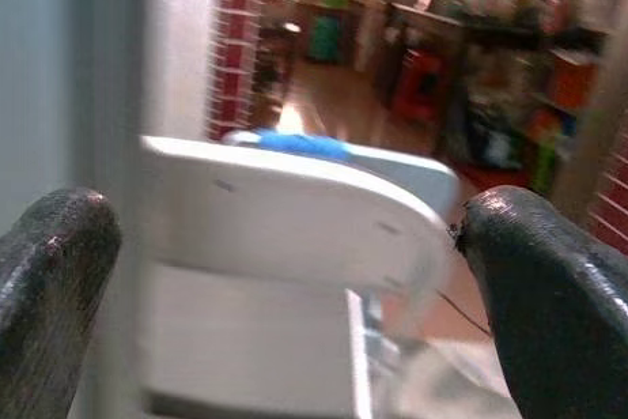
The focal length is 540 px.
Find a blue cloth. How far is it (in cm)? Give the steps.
Position in the image: (294, 143)
Edges: (260, 138), (348, 151)
Size in the image = √((348 - 260)² + (151 - 138)²) = 89 px
Real size ≈ 13.4 cm
Depth = focal length · real size / size in the image = 540 · 13.4 / 89 = 81.3 cm
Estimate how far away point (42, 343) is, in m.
0.069
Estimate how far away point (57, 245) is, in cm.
7.6
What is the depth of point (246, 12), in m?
0.912
